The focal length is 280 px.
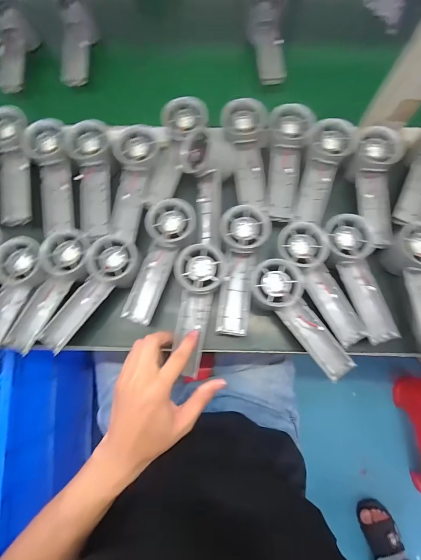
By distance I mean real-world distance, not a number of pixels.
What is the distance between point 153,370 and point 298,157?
1.098ft

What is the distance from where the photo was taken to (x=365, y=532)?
0.894 m

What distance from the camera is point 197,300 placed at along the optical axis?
0.349 metres

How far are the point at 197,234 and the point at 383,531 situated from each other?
113.3 centimetres

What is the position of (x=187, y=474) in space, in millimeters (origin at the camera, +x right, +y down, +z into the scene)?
(-29, 246, 351)

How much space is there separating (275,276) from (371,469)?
104.5cm

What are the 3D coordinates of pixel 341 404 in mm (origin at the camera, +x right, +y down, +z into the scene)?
(502, 477, 1059)

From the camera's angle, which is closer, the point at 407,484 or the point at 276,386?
the point at 276,386

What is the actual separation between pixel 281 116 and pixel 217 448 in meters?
0.475

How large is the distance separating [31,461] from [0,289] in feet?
1.162

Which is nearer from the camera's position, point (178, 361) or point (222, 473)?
point (178, 361)

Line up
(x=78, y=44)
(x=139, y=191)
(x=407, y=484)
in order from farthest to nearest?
(x=407, y=484) → (x=78, y=44) → (x=139, y=191)

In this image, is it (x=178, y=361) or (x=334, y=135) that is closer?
(x=178, y=361)

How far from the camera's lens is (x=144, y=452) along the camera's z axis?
0.916 feet

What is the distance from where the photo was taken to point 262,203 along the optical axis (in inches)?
14.91

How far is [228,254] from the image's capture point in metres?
0.357

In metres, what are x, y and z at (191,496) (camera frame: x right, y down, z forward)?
(-0.022, 0.252, 0.322)

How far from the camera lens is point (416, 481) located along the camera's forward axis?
908mm

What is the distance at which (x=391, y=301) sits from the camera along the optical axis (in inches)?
15.45

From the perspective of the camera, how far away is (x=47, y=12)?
0.456 m

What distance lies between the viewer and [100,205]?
0.381 m

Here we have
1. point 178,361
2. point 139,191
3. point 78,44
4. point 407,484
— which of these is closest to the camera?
point 178,361

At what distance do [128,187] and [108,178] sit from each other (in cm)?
3.4
